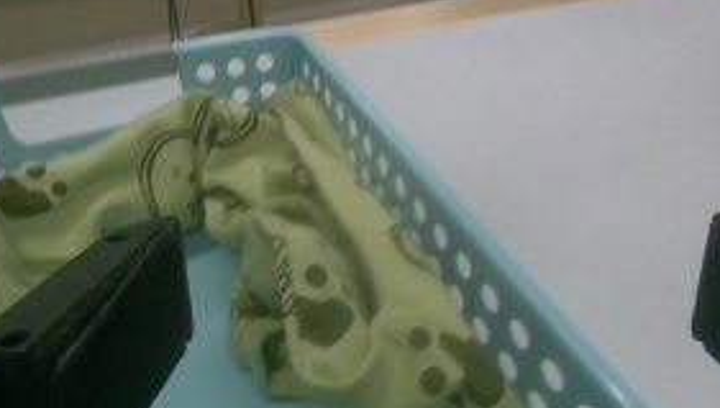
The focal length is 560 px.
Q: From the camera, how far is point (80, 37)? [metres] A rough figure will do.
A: Looks like 1.35m.
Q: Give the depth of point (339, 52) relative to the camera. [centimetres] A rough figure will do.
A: 45cm, roughly.
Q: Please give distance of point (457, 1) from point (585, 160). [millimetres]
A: Around 323mm.
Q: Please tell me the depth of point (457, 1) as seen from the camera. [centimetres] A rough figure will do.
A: Approximately 60cm.
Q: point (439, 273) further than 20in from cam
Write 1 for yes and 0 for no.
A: 0
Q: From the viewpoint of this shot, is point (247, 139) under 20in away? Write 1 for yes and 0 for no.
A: 1
